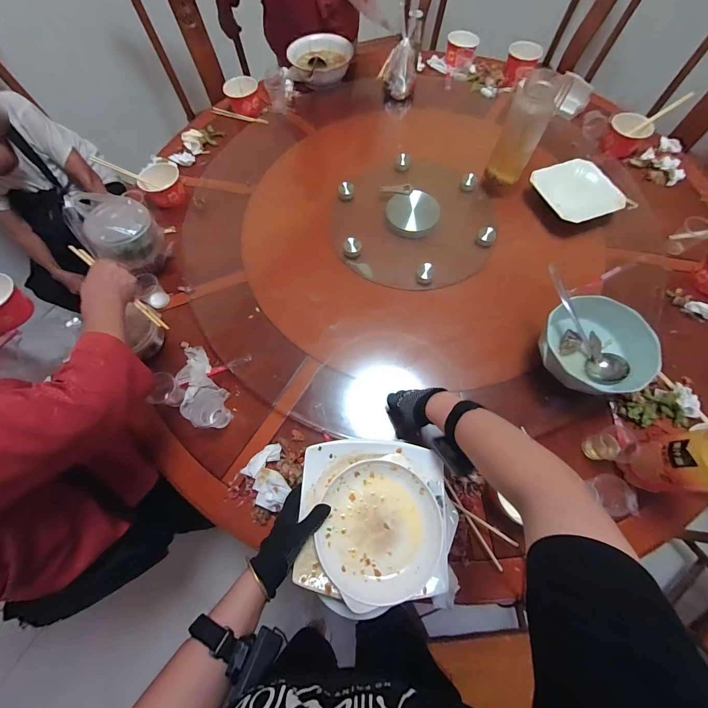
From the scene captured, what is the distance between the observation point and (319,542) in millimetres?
462

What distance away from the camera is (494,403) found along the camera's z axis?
0.687 m

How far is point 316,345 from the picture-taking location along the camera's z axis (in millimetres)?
737

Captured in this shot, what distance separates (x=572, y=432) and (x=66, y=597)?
3.305 ft

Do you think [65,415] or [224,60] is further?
[224,60]

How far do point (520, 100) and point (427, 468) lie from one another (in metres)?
0.843

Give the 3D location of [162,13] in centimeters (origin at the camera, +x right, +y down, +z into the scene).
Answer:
(-79.1, -140.2, 130.0)

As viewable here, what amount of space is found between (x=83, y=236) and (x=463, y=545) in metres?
1.016

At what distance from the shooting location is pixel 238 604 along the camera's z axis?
40.0cm

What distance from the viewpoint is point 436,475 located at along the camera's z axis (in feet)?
1.691

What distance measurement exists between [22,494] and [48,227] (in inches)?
49.18

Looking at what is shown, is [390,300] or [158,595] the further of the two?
[158,595]

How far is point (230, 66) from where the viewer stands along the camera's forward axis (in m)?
1.526

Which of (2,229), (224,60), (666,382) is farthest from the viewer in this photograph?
(224,60)

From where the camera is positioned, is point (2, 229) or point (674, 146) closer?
point (674, 146)

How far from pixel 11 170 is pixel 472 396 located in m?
1.630

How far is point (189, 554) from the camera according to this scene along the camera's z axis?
133.0cm

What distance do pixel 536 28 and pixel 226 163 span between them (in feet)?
6.277

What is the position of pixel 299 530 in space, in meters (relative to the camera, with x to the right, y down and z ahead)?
(-0.080, 0.259, 0.461)

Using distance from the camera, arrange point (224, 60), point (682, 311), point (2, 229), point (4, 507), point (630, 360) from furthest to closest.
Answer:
1. point (224, 60)
2. point (2, 229)
3. point (682, 311)
4. point (630, 360)
5. point (4, 507)

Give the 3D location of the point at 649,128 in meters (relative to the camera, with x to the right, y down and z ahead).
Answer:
(0.873, -0.665, 0.950)

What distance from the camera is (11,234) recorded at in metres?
1.195

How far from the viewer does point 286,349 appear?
740 mm
